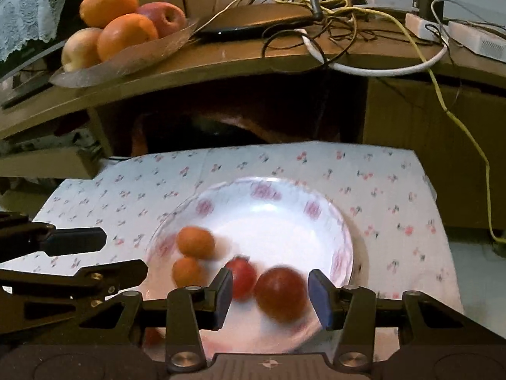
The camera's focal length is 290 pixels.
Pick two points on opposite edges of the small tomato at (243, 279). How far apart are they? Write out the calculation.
Actual size ≈ 3.7 cm
Edge pixels: (238, 256), (248, 299)
Apparent size = sqrt((248 - 238)^2 + (299 - 256)^2) = 44 px
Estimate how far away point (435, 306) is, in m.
0.074
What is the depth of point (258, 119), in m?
0.397
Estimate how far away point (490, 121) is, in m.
0.277
